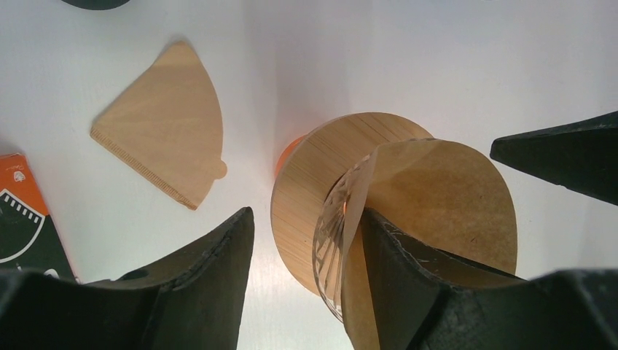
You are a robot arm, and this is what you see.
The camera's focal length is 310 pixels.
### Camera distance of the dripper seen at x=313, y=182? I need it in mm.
It's 179 millimeters away.

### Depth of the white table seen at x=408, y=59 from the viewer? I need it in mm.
It's roughly 327 millimeters from the lens.

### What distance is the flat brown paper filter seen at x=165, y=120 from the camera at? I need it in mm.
Estimated at 287 millimeters.

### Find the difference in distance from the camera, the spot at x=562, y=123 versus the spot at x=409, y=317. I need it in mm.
That's about 304 millimeters.

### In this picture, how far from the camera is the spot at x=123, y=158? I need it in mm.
It's roughly 284 millimeters from the lens.

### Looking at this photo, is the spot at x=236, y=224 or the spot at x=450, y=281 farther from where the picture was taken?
It's the spot at x=236, y=224.

